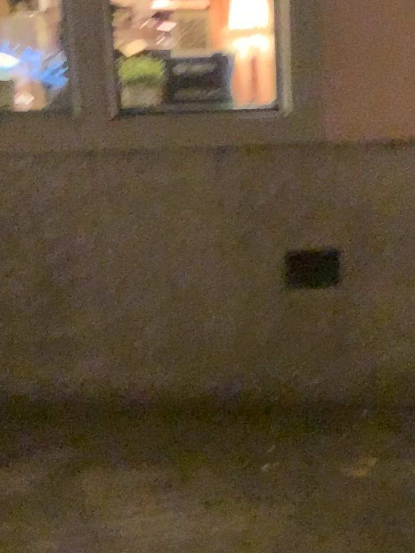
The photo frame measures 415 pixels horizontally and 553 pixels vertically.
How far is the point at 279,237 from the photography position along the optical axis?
500 cm

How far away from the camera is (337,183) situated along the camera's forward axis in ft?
16.5

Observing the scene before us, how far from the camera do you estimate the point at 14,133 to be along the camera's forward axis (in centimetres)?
483

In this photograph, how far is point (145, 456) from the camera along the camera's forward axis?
430 centimetres

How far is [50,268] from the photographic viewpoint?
15.9ft

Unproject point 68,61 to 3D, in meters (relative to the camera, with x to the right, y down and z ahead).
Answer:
(-0.68, -1.05, 4.88)

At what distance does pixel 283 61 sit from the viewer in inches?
197

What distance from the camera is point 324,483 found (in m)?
3.94

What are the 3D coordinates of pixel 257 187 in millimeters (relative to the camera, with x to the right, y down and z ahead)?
(256, -454, 4960)

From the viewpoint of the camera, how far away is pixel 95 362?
4895 millimetres

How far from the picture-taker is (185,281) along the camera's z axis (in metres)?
4.93
